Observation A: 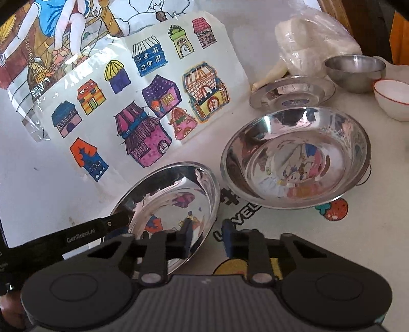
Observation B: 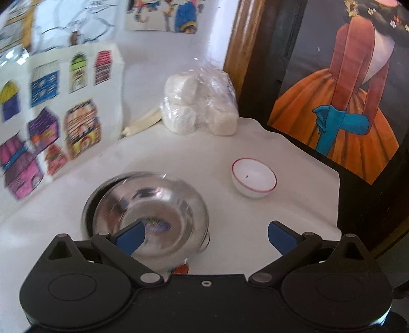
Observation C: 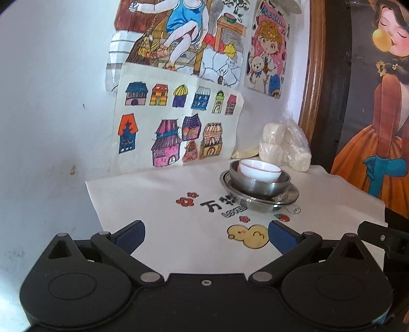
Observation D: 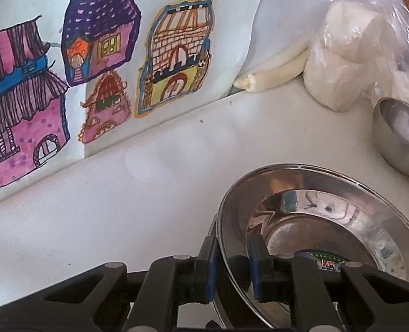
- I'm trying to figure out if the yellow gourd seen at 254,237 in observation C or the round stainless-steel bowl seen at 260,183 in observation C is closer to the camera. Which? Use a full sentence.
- Checking the yellow gourd seen at 254,237 in observation C against the round stainless-steel bowl seen at 260,183 in observation C, the one with less depth is the yellow gourd.
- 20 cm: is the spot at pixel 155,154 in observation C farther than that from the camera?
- Yes
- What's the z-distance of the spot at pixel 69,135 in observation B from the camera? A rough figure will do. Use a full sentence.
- The depth of the spot at pixel 69,135 in observation B is 27 cm.
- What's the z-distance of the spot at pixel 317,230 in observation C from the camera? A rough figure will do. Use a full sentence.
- The distance from the camera to the spot at pixel 317,230 in observation C comes out to 30 cm.
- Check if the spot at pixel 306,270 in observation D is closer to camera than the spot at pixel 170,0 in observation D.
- Yes
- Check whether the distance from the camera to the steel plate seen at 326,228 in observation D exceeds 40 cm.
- No
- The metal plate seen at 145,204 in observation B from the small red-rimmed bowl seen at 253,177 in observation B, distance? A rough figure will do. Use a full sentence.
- distance from the metal plate seen at 145,204 in observation B to the small red-rimmed bowl seen at 253,177 in observation B is roughly 21 cm
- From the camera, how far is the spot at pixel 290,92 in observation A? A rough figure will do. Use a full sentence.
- The spot at pixel 290,92 in observation A has a depth from the camera of 32 cm.
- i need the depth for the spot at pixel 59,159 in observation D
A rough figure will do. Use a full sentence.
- The distance between the lens and the spot at pixel 59,159 in observation D is 22 cm.
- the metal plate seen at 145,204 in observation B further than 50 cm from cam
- No
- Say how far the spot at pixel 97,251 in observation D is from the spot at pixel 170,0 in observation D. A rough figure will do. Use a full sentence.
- From the spot at pixel 97,251 in observation D to the spot at pixel 170,0 in observation D it is 18 cm.
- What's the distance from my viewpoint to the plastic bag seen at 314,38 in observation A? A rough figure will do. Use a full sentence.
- The range from the camera to the plastic bag seen at 314,38 in observation A is 26 cm.
